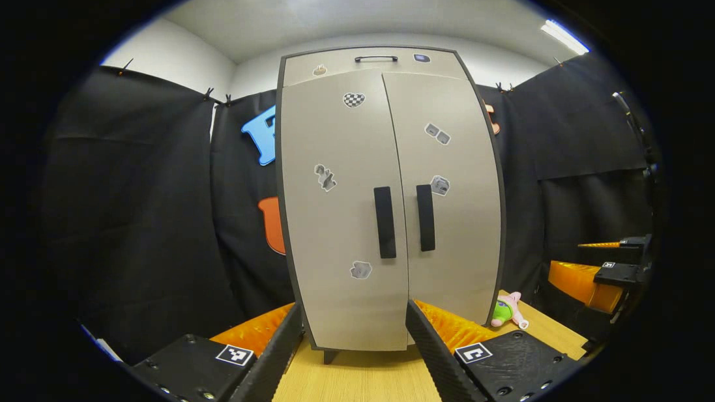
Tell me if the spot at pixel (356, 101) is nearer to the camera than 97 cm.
Yes
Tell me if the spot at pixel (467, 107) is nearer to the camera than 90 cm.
Yes
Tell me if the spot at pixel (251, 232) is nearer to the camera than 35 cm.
No
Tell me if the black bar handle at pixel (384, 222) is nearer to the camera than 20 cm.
No
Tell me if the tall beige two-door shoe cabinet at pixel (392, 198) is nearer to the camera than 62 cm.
Yes
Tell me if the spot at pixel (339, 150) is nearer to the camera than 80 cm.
Yes
